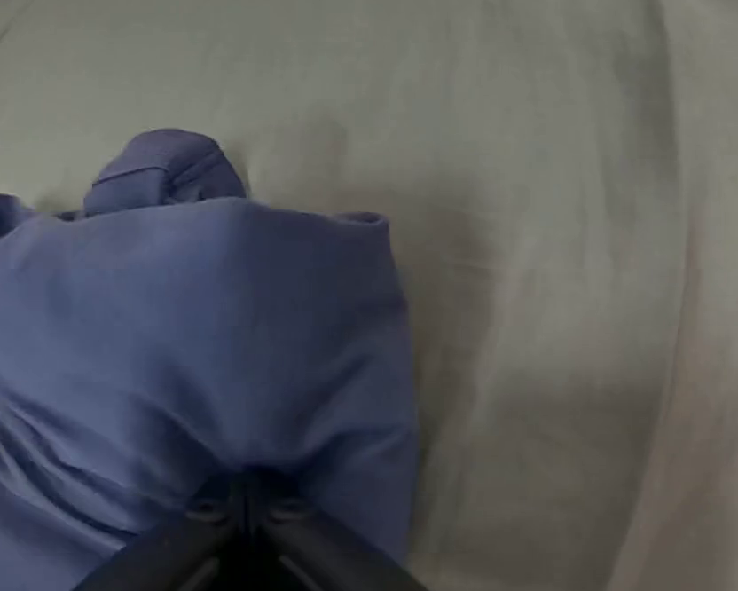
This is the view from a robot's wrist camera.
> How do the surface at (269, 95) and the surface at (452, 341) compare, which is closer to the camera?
the surface at (452, 341)
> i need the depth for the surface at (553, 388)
roughly 9.7 cm
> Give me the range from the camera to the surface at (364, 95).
roughly 14.1 cm
